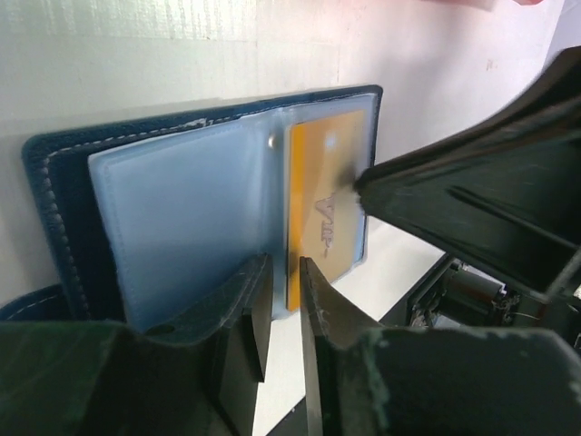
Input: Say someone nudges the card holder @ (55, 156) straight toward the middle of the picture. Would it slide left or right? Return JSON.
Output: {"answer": "right"}
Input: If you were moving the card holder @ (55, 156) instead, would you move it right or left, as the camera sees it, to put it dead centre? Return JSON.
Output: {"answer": "right"}
